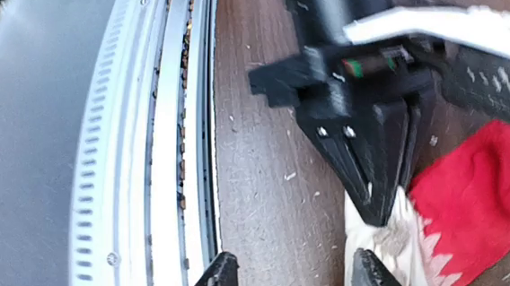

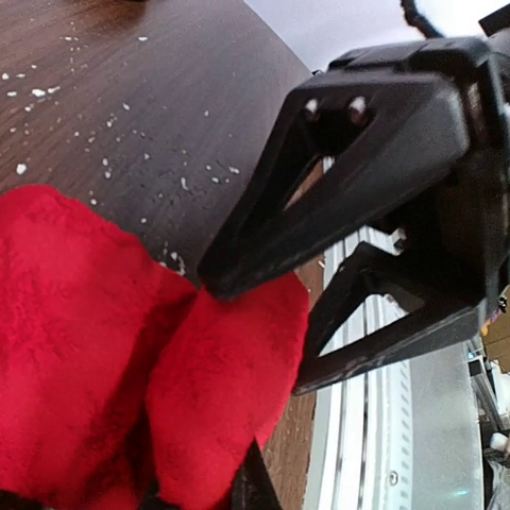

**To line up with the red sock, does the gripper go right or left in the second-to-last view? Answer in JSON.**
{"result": "right"}

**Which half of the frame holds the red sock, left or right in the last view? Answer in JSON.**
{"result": "left"}

